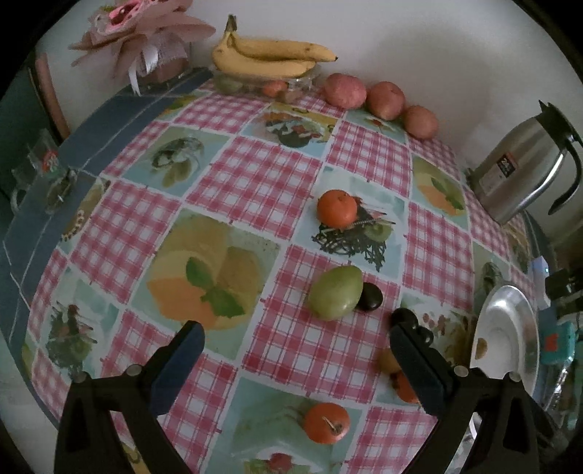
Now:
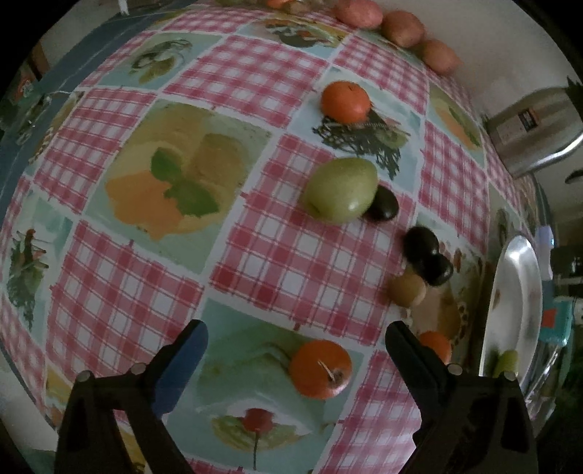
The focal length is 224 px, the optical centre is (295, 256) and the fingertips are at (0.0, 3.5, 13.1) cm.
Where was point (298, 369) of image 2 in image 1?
[309, 423]
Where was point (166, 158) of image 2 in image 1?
[198, 267]
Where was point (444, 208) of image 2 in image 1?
[427, 283]
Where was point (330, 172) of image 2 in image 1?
[326, 283]
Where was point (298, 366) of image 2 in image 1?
[309, 421]
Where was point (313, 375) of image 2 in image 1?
[320, 427]
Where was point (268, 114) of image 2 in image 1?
[276, 226]
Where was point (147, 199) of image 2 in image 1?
[186, 301]
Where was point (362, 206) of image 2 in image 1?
[352, 304]
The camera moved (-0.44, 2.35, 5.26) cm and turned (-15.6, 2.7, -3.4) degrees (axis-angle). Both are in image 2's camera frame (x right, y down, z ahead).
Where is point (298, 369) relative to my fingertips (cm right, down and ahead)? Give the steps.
Same point in image 1: (309, 423)
Lens distortion: too large to triangulate
Depth ≈ 11.1 cm
Right of the camera ≈ 0.2 cm
Down from the camera ≈ 6.1 cm
Offset = (right, down, depth) - fingertips = (0.2, 6.1, 11.1) - (0.0, 3.5, 13.1) = (0.2, 2.6, -2.0) cm
Would closing now pinch that exact spot? no
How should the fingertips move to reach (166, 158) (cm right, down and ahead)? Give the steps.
Same point in image 1: (198, 267)
Lens distortion: too large to triangulate
Depth ≈ 13.0 cm
Right of the camera ≈ -9.3 cm
Down from the camera ≈ -7.1 cm
Offset = (right, down, depth) - fingertips = (-9.3, -7.1, 13.0) - (0.0, 3.5, 13.1) = (-9.3, -10.6, -0.1) cm
Would closing now pinch that exact spot? no
